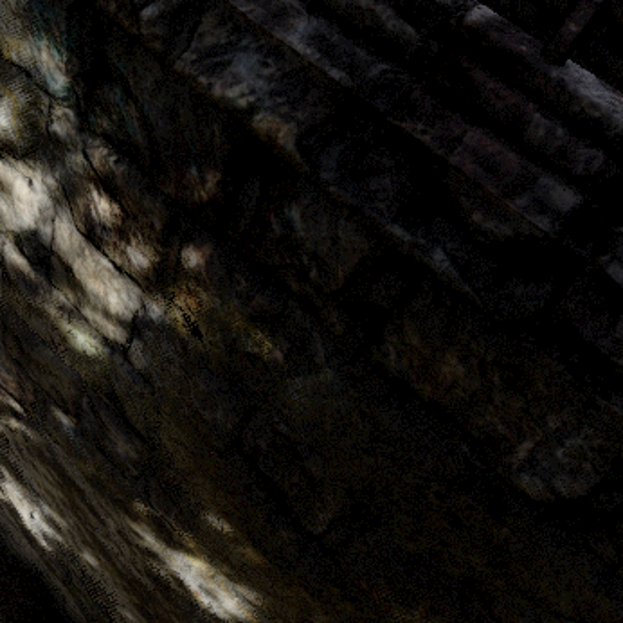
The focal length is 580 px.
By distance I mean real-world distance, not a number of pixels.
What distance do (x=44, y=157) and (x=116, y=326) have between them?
2.04 feet

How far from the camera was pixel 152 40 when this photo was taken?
3.77 feet

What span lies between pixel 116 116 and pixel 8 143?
24.5 inches

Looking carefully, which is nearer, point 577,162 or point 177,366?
point 577,162

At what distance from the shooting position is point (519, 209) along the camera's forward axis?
0.95 meters

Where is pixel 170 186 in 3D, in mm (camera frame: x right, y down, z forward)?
(-373, -334, 1468)

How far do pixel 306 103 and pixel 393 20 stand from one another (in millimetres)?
220

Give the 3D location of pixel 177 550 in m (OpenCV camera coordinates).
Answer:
(-0.62, 1.07, 2.70)

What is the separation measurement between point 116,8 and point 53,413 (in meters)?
2.19

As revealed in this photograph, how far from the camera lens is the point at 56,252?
2002 mm

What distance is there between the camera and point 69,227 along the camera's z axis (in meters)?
1.87

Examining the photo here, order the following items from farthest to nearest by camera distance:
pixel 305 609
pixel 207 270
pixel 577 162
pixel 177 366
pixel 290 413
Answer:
pixel 305 609 → pixel 177 366 → pixel 290 413 → pixel 207 270 → pixel 577 162

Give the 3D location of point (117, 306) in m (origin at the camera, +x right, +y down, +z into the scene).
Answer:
(-0.67, -0.02, 1.94)

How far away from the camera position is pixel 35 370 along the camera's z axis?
2686 mm

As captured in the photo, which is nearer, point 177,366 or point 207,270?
point 207,270

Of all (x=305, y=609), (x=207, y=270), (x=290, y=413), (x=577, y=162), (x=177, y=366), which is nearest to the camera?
(x=577, y=162)

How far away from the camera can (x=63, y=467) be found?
310cm

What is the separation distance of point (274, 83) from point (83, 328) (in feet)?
4.73

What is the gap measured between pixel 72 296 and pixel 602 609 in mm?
1829

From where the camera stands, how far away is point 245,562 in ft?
7.64

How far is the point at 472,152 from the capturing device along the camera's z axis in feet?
3.24

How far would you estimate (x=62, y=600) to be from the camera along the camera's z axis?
4.85 meters
